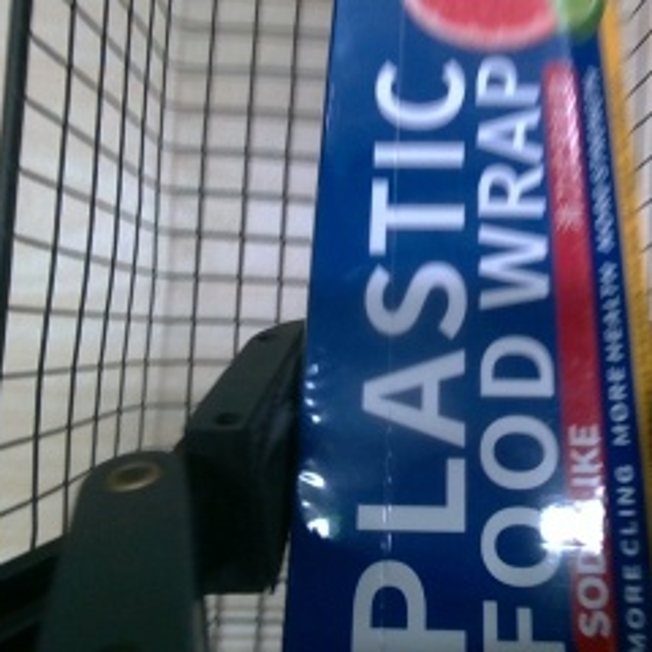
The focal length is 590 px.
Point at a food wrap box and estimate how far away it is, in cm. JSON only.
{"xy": [479, 533], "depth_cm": 7.0}
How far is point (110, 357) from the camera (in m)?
0.177
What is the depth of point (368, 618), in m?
0.067
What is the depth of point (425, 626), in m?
0.067
